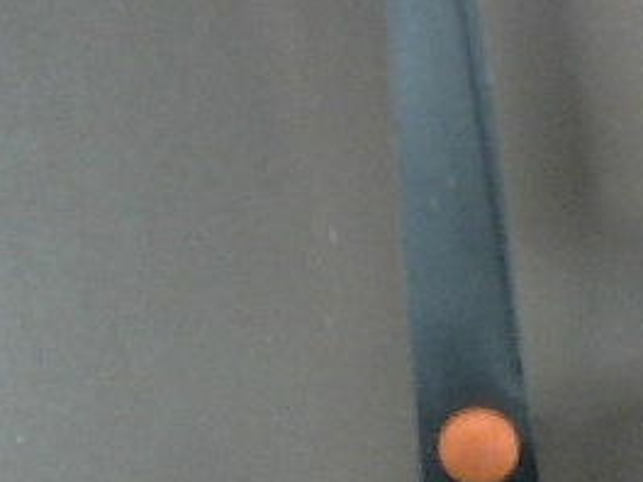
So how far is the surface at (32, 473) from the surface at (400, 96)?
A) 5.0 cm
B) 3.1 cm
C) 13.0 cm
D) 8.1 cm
D)
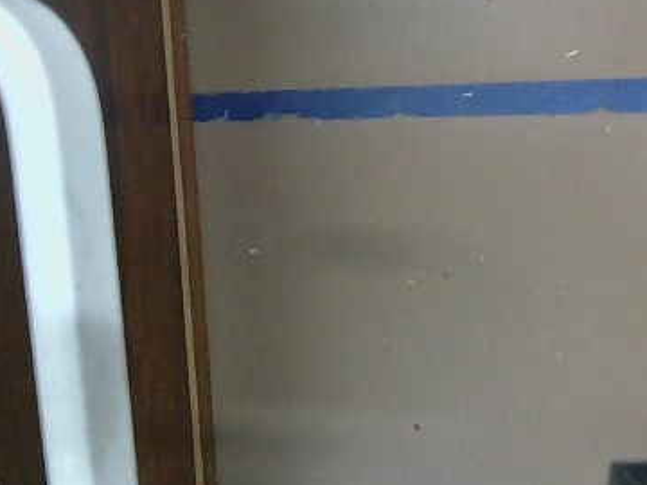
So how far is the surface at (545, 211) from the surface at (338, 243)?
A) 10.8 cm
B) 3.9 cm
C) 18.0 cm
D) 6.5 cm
D)
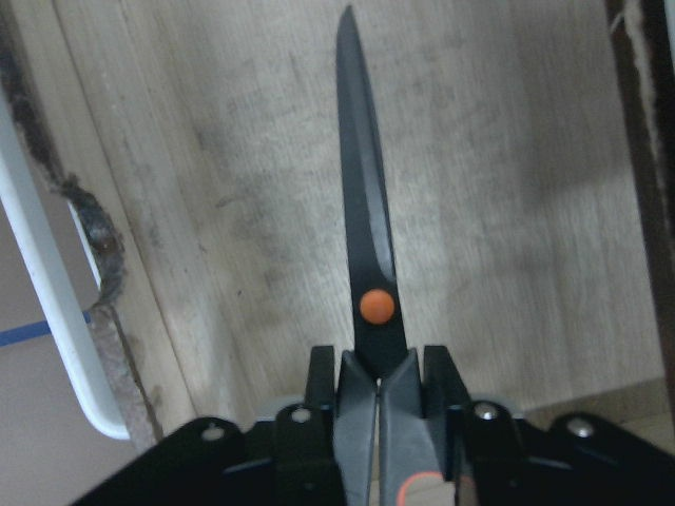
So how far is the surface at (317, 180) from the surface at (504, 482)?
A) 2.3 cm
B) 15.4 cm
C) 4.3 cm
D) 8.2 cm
B)
